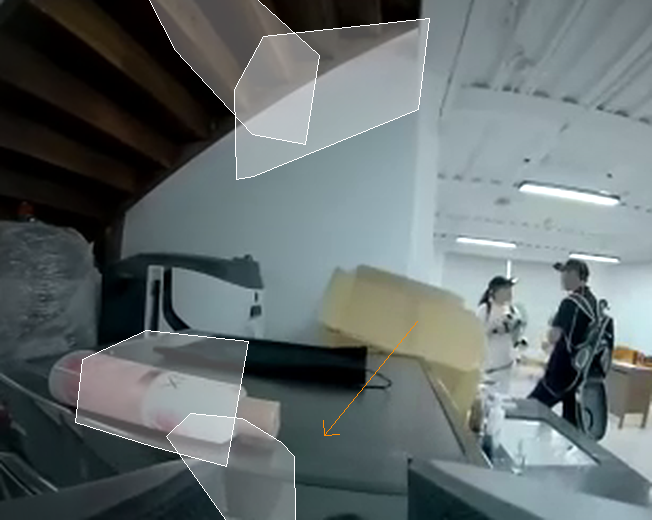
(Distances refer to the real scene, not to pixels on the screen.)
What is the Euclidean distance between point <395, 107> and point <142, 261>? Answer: 1.5 m
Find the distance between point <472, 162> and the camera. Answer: 3.4 m
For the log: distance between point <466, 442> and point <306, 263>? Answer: 1.5 m
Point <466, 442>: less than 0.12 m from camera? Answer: no
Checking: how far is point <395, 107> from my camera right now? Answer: 1.7 m
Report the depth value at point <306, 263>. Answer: 1.7 m
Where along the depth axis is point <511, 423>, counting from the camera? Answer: 1.1 m
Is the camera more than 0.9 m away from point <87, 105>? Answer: yes
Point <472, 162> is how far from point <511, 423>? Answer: 3.1 m
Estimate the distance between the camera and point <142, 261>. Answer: 1.2 m
